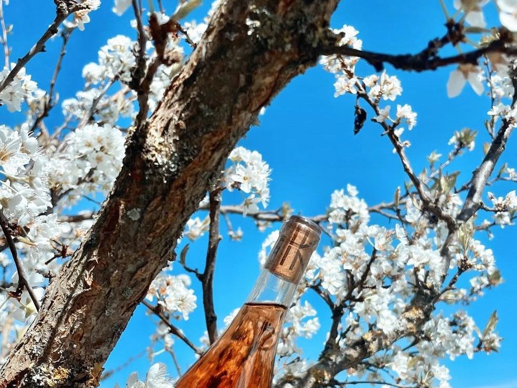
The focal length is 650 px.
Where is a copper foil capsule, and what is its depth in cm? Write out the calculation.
Position in the image: (293, 248)
Endpoints: (280, 277), (307, 219)
Span in pixels = sqrt((307 - 280)^2 + (277 - 219)^2) = 64 px
Real span: about 4.8 cm
Depth = focal length * real span / span in pixels = 650 * 4.8 / 64 = 48.8 cm
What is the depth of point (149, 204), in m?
0.26
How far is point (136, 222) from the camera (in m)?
0.26
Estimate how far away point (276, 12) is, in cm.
23.4
